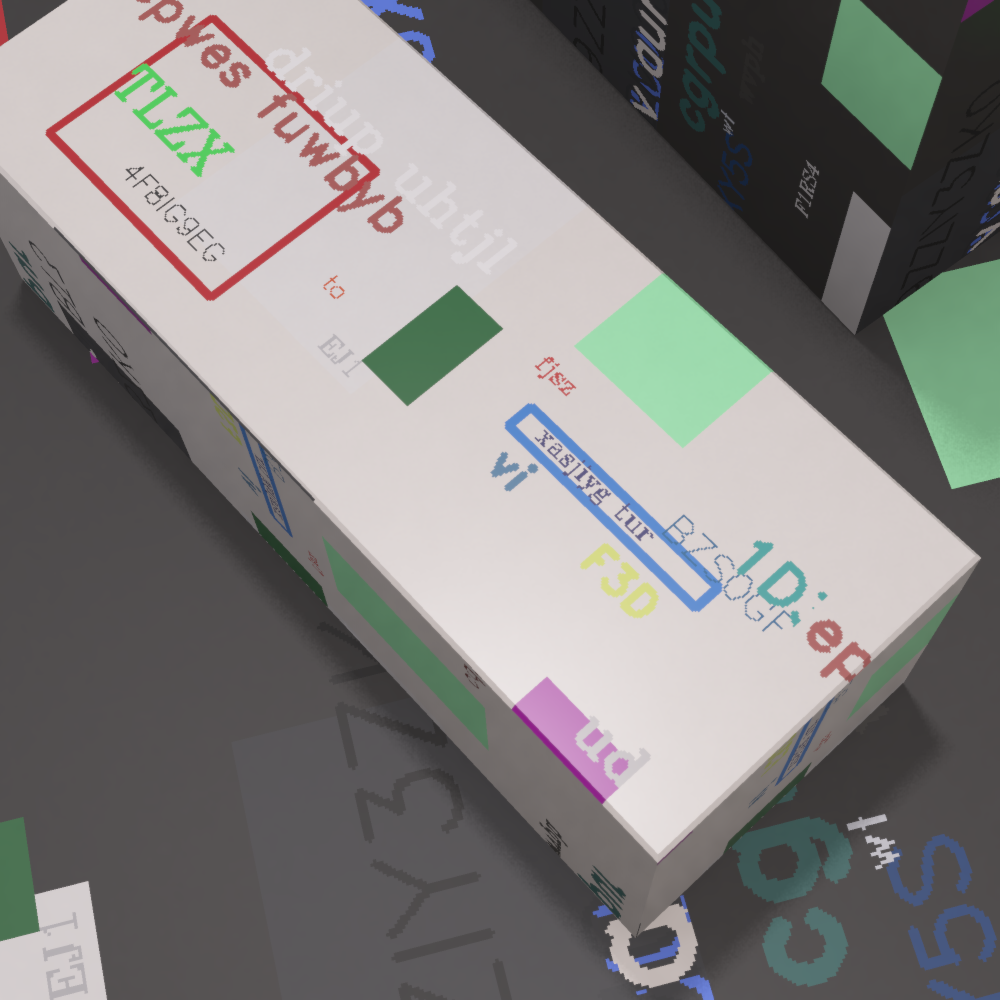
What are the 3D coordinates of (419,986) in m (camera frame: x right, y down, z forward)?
(-0.015, 0.089, 0.320)

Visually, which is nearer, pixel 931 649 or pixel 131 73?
pixel 131 73

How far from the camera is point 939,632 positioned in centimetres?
34.5

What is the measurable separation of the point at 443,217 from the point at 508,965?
0.447ft

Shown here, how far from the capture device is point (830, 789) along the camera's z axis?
0.333m

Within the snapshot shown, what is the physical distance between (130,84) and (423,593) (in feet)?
0.376

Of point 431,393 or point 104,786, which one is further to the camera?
point 104,786

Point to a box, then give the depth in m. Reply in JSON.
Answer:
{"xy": [469, 419], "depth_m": 0.292}

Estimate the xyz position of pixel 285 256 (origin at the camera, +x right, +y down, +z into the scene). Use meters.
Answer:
(-0.038, -0.043, 0.306)

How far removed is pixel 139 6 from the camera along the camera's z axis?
0.329m

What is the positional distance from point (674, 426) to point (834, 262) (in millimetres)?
88

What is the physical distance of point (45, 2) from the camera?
0.413m

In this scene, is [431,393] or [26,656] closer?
[431,393]

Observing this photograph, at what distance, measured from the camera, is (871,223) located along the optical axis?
1.111 feet

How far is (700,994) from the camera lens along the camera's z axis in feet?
1.044

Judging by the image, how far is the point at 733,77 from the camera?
35.0 cm

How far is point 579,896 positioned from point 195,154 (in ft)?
0.503

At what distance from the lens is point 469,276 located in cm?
30.4
